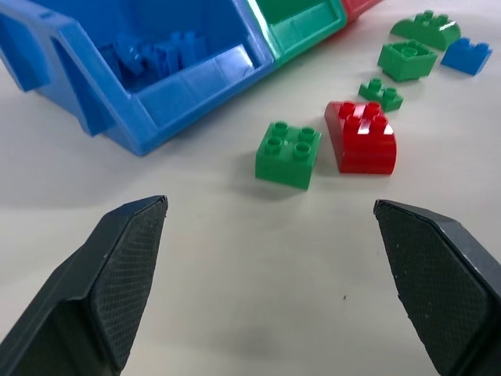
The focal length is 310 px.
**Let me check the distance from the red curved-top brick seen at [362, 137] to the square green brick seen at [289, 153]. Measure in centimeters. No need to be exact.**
around 5 cm

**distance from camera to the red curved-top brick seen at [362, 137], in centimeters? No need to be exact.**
around 18 cm

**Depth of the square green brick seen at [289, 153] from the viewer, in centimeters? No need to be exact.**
around 17 cm

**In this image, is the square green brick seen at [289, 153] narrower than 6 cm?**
yes

